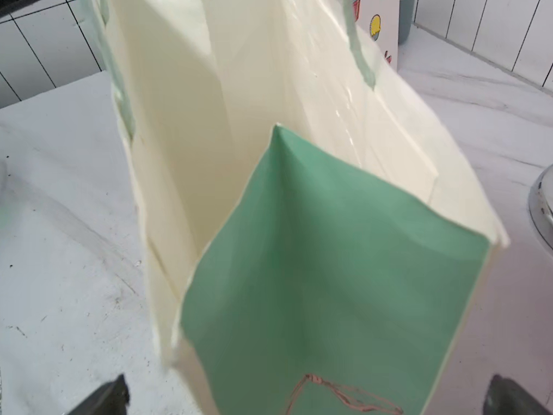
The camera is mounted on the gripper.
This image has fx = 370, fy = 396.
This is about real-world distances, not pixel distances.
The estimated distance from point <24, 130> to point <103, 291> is 13.1 inches.
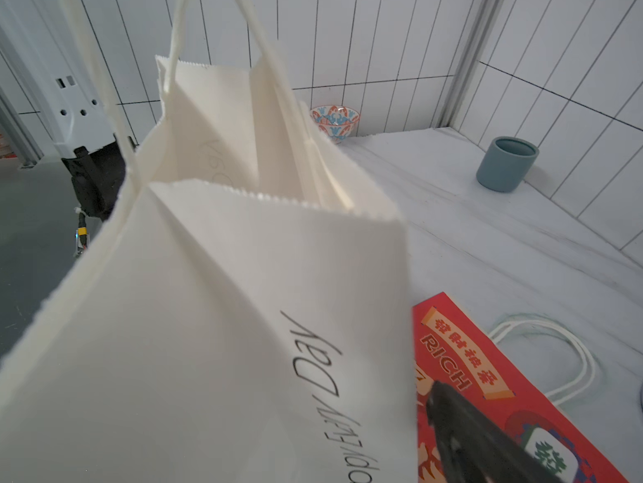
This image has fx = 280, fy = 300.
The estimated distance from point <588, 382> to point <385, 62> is 25.0 inches.
